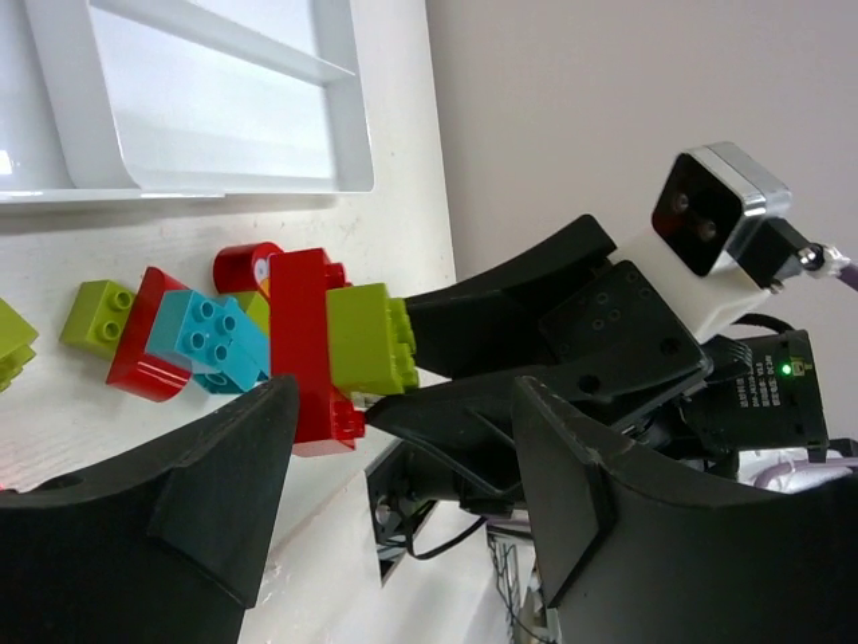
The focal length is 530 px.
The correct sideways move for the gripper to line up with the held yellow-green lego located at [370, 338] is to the left.
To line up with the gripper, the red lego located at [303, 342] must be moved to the right in this image.
